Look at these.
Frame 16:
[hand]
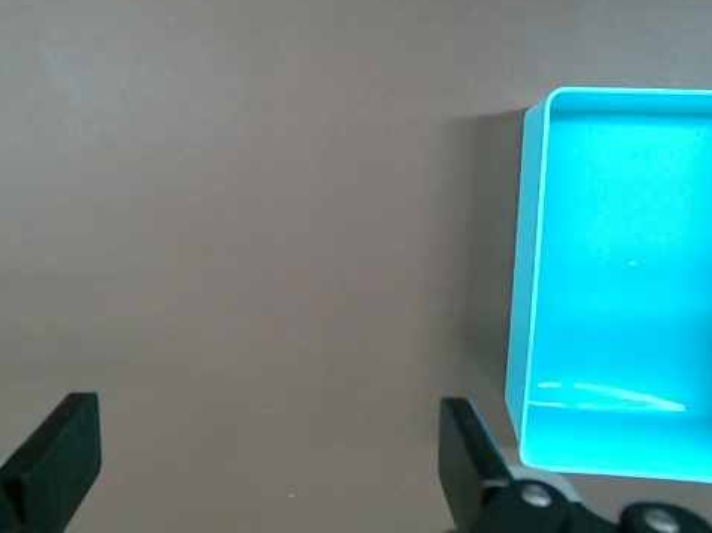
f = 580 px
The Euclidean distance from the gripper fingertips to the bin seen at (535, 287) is fourteen inches.
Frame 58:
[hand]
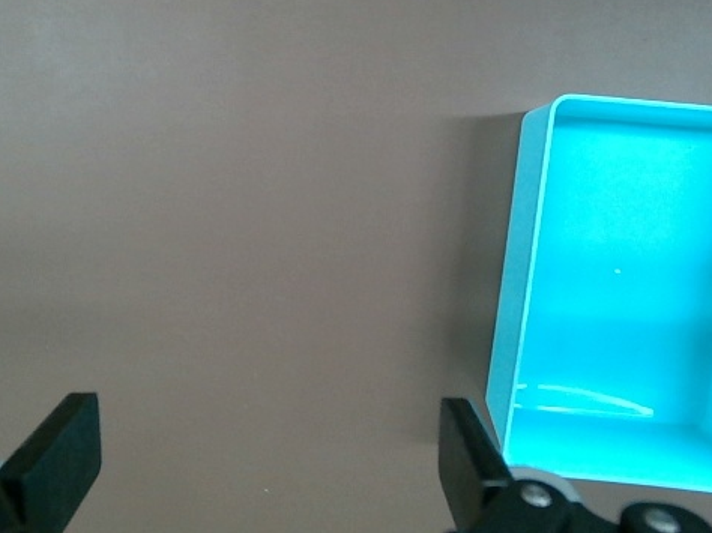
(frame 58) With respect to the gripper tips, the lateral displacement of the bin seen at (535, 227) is eight inches to the right.
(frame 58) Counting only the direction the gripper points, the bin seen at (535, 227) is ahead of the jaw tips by twelve inches.
